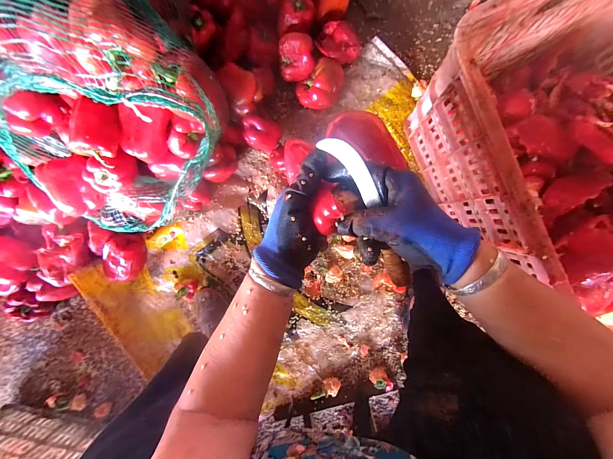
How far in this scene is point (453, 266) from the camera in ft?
0.789

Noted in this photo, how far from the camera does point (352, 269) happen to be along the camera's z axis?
0.602 metres

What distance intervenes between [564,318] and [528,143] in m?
0.330

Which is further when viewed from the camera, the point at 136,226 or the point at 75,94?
the point at 136,226

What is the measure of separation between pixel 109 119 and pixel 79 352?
2.126ft

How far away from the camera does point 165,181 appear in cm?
54.6

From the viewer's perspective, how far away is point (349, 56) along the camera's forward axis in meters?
0.544

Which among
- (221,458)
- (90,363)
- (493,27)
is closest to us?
(221,458)

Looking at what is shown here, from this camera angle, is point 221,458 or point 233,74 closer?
point 221,458

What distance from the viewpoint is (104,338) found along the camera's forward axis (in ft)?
2.270

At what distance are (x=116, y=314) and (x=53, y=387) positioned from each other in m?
0.317

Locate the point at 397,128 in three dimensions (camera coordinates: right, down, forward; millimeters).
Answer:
(204, -227, 577)

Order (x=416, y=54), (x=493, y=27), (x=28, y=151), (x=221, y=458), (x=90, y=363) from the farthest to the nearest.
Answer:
(x=90, y=363) > (x=416, y=54) > (x=28, y=151) > (x=493, y=27) > (x=221, y=458)

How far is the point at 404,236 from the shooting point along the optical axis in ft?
0.774

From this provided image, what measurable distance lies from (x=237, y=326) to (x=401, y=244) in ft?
0.624

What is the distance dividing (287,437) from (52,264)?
0.664 metres

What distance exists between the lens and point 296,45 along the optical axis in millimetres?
513

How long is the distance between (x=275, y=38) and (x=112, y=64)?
36.1 cm

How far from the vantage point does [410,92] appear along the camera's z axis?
0.571 m

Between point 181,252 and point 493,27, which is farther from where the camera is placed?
point 181,252

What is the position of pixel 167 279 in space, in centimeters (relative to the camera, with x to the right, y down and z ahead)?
(-34.7, 12.4, 64.3)

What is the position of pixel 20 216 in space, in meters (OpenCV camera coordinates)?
(-0.641, -0.028, 0.577)

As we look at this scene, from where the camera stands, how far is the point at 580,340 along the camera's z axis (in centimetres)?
21.5
